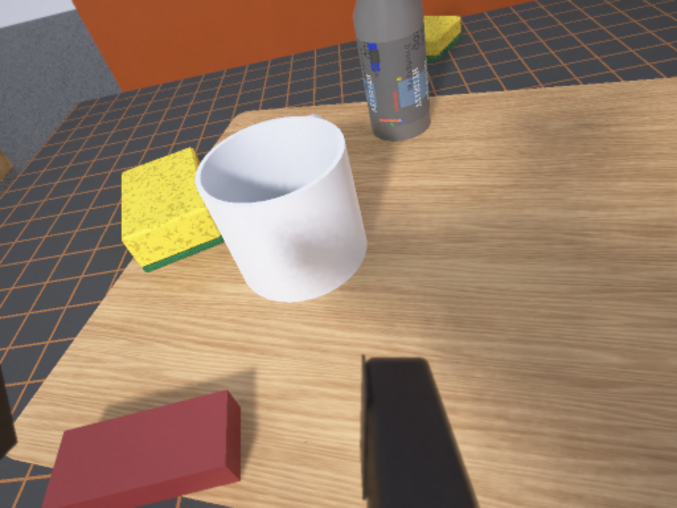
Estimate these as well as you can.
the bottle at [393, 66] camera range:
35.5 centimeters.
deeper object, the point at [348, 482] vs the sponge at [165, 212]:
The sponge at [165, 212].
camera depth of the block at [148, 455]:
21.8 centimeters.
the point at [217, 324] camera range:
29.4 centimeters.
